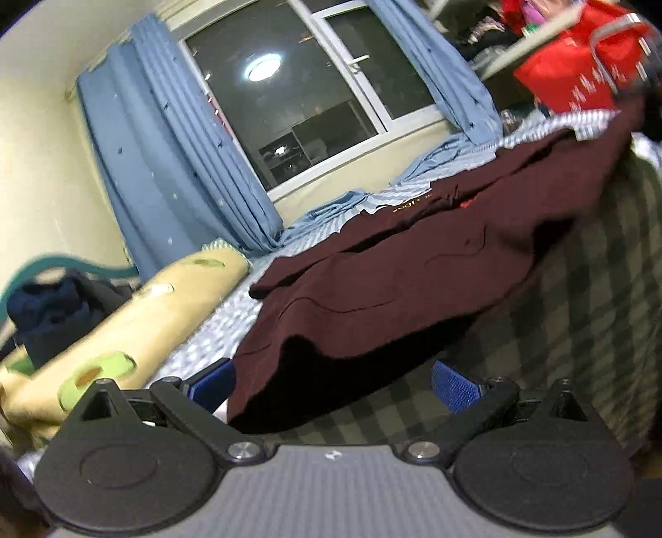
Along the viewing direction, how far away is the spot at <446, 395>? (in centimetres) That's 11.6 centimetres.
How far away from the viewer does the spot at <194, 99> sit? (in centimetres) 132.6 centimetres from the camera.
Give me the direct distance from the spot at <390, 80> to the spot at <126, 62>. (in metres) My estimate is 1.762 metres.
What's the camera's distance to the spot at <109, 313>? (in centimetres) Its depth is about 69.3 centimetres.
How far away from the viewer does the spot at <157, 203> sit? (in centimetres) Roughly 156.2 centimetres from the viewpoint.
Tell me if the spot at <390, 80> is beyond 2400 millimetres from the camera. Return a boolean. false
